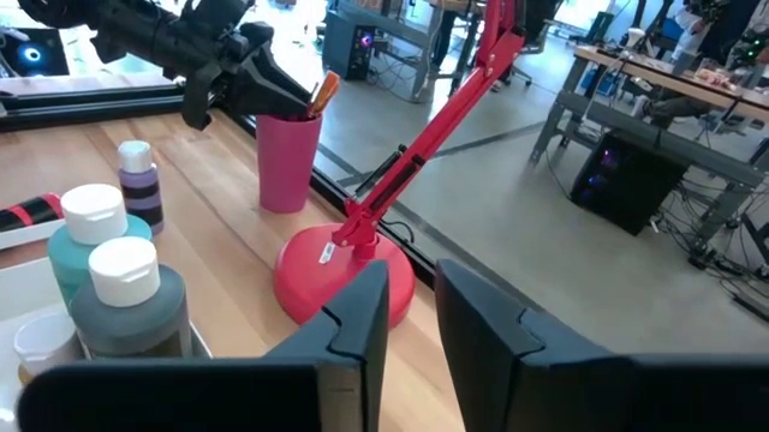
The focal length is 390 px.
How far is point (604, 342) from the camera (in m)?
1.60
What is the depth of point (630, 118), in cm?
232.5
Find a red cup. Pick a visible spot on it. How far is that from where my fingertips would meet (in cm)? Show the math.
Where the fingertips would meet: at (420, 278), depth ≈ 10.9 cm
Red cup: at (290, 159), depth ≈ 45.0 cm
Forward = object depth - fingertip depth = 45.0 - 10.9 = 34.1 cm
Right of the fingertips ≈ -11.6 cm
Down from the fingertips ≈ -8.0 cm
Distance = √(forward² + right² + down²) = √(34.1² + (-11.6)² + (-8.0)²) = 36.9 cm
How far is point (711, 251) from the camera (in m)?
2.25
